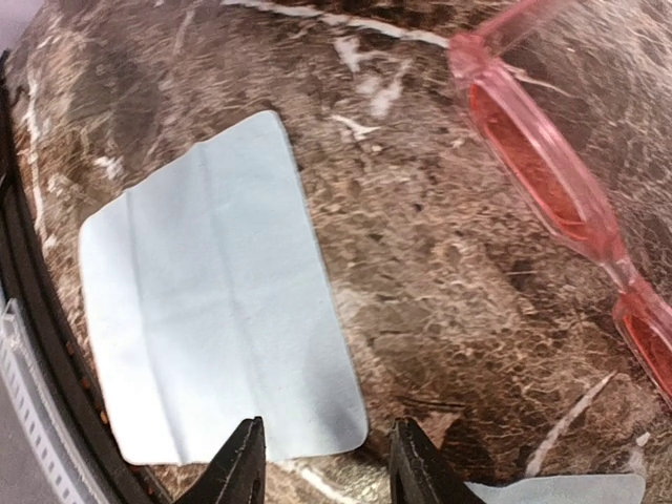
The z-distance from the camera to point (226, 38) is fifteen centimetres.
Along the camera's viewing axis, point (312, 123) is thirteen centimetres out.
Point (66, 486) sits sixteen centimetres from the camera.
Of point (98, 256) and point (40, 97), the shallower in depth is point (98, 256).
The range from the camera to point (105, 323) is sixteen centimetres.
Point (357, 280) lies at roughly twelve centimetres from the camera.
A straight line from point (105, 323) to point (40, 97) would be twenty-three centimetres long.
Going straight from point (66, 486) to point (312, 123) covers twenty-seven centimetres.
